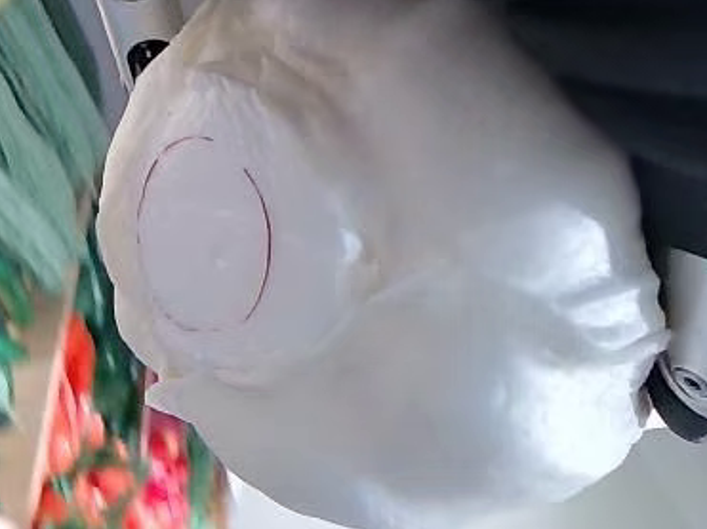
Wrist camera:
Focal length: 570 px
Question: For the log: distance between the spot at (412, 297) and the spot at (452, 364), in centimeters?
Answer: about 1.1 centimeters

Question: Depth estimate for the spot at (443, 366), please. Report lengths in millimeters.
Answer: about 82 millimeters

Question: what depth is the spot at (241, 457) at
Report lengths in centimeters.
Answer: about 9.9 centimeters

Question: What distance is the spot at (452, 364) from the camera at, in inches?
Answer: about 3.2 inches

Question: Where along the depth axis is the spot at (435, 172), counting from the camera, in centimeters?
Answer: about 7.7 centimeters

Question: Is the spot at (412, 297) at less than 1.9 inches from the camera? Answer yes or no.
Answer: no

